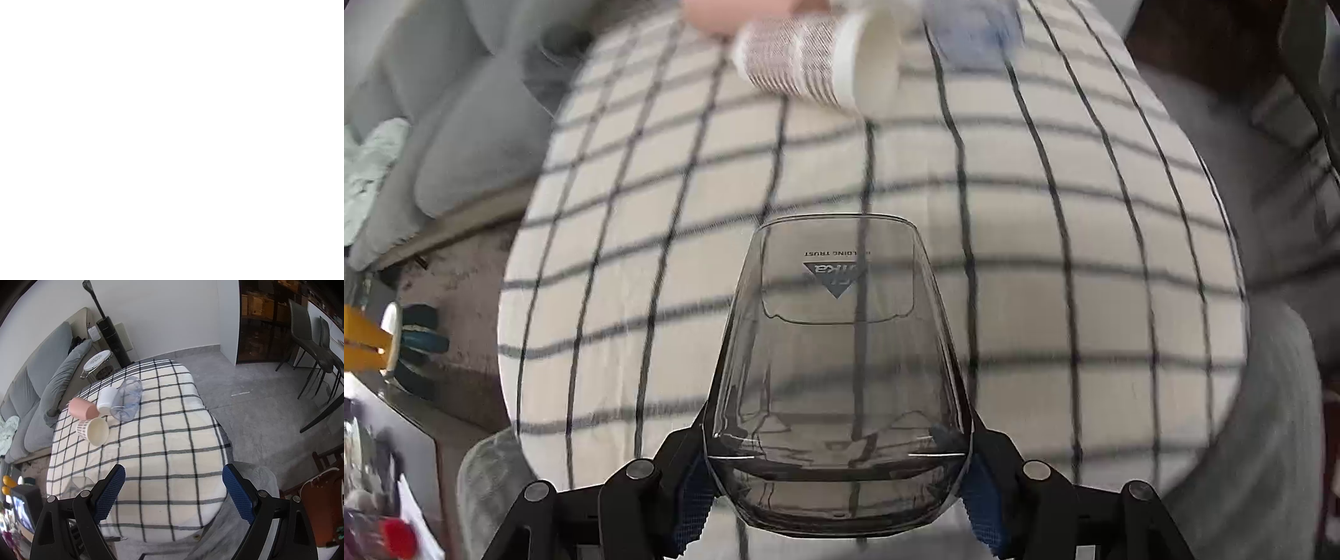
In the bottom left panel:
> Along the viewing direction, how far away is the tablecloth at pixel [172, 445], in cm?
28.8cm
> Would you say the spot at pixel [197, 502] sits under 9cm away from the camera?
Nope
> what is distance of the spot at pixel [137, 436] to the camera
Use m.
0.318m
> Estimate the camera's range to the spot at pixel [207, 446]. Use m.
0.270m
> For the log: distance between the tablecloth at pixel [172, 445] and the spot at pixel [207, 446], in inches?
2.9in
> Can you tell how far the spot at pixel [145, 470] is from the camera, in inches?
10.4in
